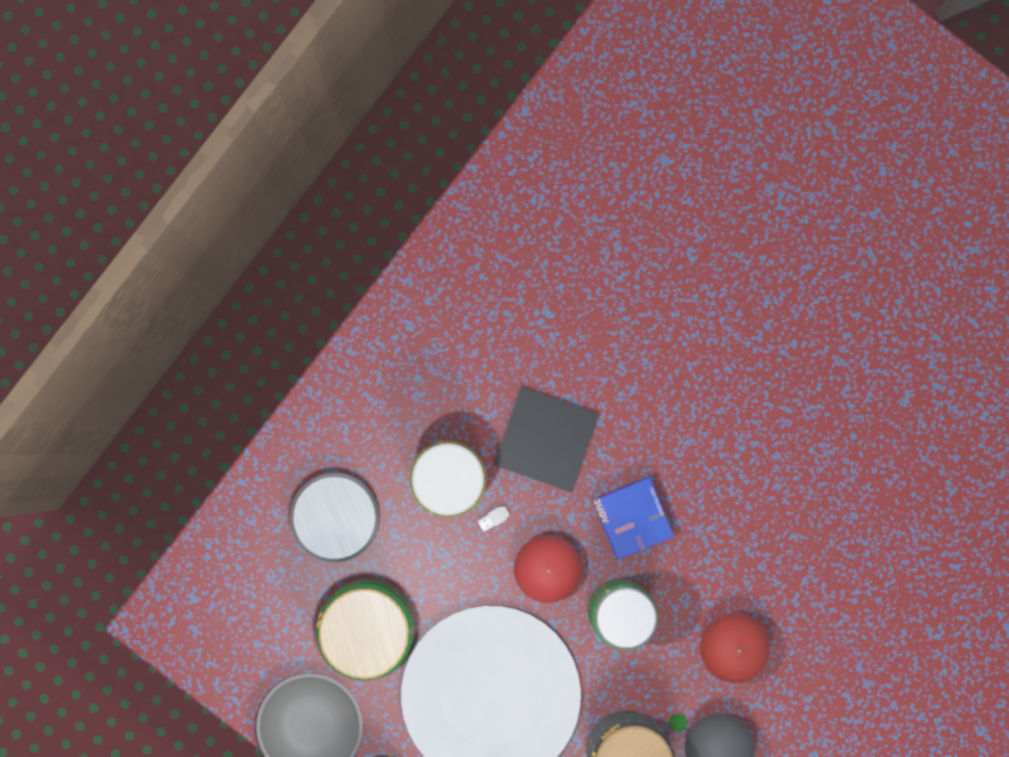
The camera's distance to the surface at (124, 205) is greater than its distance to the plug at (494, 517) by 0.8 meters.
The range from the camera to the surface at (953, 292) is 2.8 meters.
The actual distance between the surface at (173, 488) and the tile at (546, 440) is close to 0.9 meters.
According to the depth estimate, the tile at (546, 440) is 2.8 meters from the camera.
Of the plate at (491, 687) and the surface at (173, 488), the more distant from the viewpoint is the surface at (173, 488).
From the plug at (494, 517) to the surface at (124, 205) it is 0.9 meters.
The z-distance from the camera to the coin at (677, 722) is 2.8 meters.
